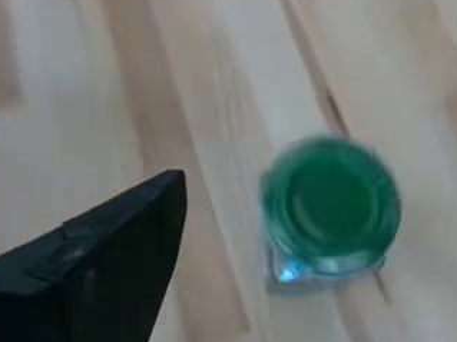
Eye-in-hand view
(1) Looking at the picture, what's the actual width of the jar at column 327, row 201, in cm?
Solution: about 4.4 centimeters
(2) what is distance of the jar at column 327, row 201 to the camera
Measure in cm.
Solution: about 14.6 centimeters
